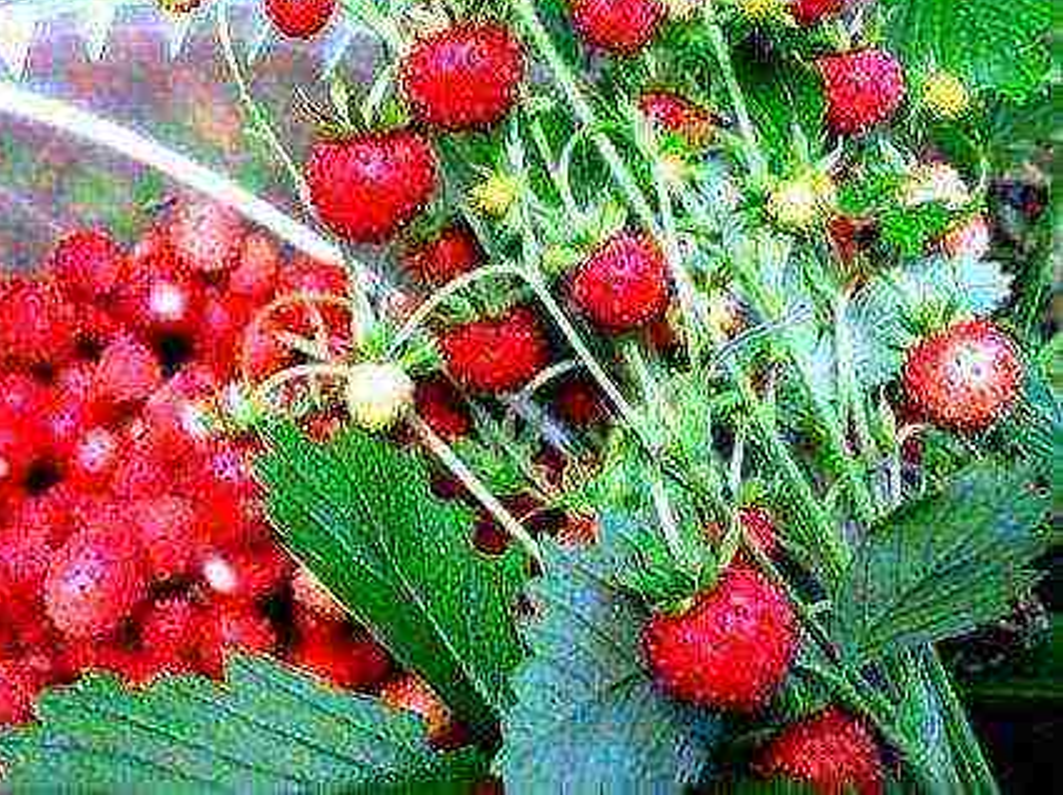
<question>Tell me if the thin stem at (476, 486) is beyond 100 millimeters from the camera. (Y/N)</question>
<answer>Y</answer>
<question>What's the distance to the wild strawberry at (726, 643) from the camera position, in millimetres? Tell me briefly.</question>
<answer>248 millimeters from the camera.</answer>
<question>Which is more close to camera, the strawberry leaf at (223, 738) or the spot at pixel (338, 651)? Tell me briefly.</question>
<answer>The strawberry leaf at (223, 738) is closer to the camera.</answer>
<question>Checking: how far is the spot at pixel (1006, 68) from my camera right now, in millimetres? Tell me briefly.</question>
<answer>Around 312 millimeters.</answer>
